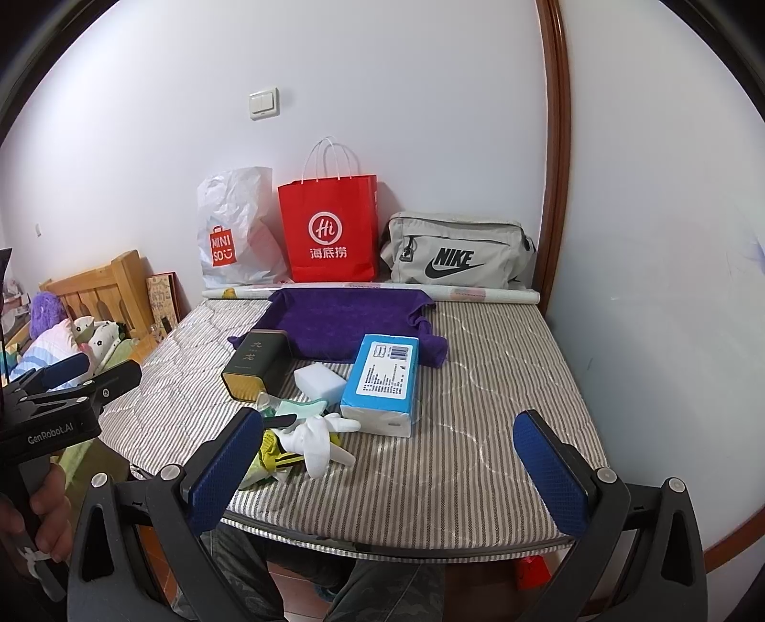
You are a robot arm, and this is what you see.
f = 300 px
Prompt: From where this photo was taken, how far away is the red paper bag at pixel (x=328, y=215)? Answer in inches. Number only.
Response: 26.2

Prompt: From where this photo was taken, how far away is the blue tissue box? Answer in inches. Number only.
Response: 14.5

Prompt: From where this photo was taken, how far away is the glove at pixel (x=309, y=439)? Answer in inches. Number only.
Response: 11.8

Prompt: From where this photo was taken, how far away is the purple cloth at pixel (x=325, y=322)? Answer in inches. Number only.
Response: 24.1

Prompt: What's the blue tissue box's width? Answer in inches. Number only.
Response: 3.6

